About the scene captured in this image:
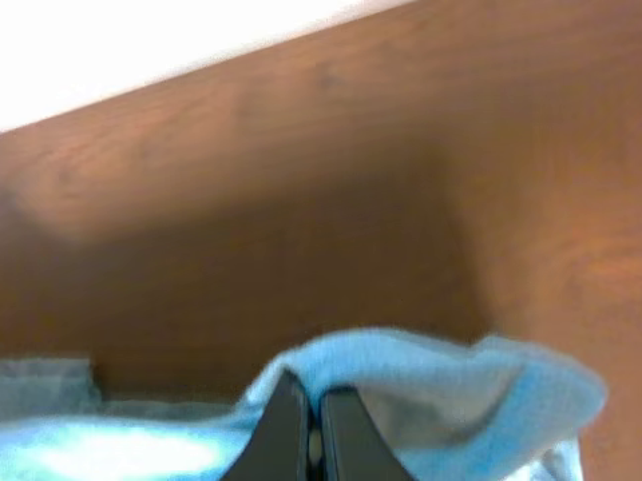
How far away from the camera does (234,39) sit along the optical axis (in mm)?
478

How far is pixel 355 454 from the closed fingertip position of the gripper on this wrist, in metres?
0.038

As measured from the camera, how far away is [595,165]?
0.392 metres

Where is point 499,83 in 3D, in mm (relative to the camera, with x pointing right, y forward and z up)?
(176, 430, 156)

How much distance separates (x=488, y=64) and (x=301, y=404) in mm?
451

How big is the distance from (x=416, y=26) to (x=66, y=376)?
0.542 m

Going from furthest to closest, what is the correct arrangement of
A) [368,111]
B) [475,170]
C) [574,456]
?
[368,111] → [475,170] → [574,456]

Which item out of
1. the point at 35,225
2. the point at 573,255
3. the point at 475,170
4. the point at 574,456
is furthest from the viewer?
the point at 35,225

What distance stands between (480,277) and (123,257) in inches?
15.01

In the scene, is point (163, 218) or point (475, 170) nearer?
point (475, 170)

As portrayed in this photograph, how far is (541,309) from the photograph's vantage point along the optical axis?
1.235ft

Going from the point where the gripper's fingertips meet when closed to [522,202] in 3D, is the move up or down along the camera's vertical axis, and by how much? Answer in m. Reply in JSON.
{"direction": "up", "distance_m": 0.069}

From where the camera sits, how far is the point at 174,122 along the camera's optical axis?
1.683 ft

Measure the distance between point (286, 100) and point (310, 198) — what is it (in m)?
0.120

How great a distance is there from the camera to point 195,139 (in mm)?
500

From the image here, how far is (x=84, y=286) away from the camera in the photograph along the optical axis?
49.2cm

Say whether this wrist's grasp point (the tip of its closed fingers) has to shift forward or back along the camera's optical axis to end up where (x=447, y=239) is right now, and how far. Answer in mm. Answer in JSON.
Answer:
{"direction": "forward", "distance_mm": 313}

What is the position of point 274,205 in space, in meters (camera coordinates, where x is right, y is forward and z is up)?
(-0.049, 0.458, 0.038)

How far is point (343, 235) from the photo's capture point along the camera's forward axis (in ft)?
1.420

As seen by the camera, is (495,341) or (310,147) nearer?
(495,341)

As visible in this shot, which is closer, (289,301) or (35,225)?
(289,301)

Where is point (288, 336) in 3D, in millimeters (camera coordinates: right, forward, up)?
(-32, 424, -93)

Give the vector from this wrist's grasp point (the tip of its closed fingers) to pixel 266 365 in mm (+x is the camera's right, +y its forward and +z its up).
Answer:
(-51, 327, -87)

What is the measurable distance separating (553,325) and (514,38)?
284mm

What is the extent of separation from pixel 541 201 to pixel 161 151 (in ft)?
1.348

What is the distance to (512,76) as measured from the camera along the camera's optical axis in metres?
0.429

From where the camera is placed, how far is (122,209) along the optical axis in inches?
19.84
